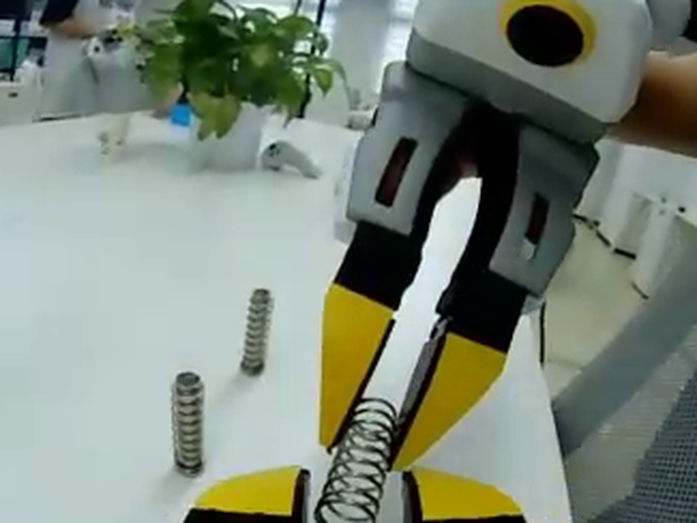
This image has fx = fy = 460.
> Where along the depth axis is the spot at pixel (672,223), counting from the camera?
2.84 meters
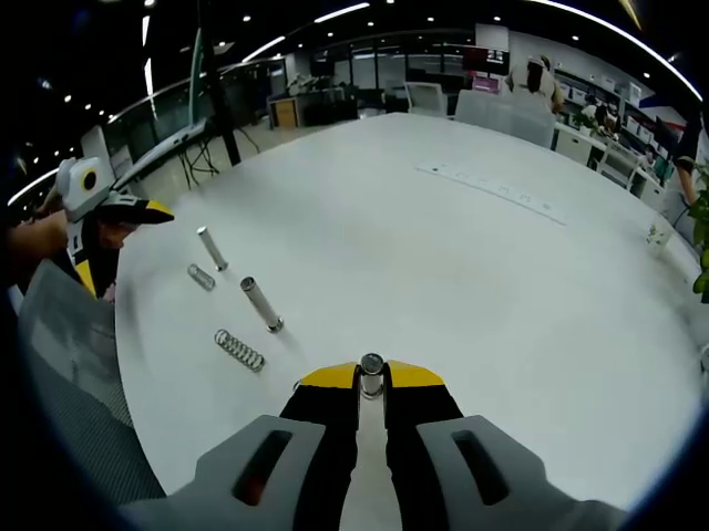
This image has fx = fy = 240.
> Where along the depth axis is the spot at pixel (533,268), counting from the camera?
0.21 meters
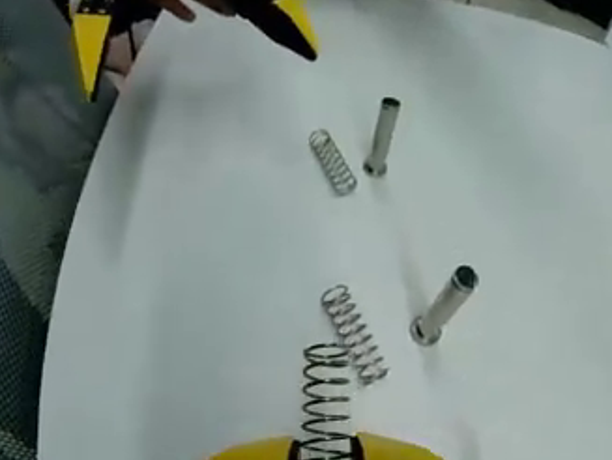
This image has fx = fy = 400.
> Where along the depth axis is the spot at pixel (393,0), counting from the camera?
0.51 meters
